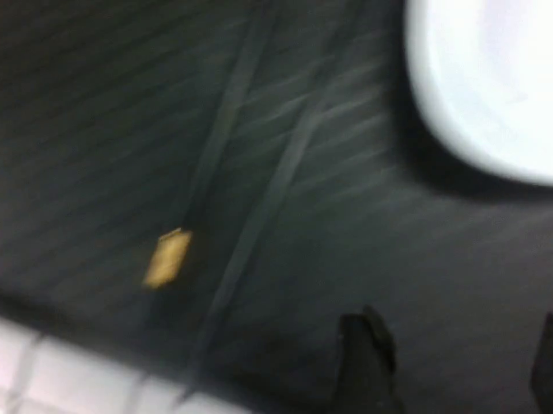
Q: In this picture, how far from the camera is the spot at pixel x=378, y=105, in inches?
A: 8.6 in
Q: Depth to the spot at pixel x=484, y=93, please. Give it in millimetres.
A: 205 mm
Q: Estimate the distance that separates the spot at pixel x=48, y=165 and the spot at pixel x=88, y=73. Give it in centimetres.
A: 4.4 cm
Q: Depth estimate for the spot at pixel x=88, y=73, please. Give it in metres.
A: 0.227 m
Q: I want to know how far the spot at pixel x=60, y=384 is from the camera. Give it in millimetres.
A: 221 mm
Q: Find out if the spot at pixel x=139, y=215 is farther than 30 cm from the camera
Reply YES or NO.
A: NO
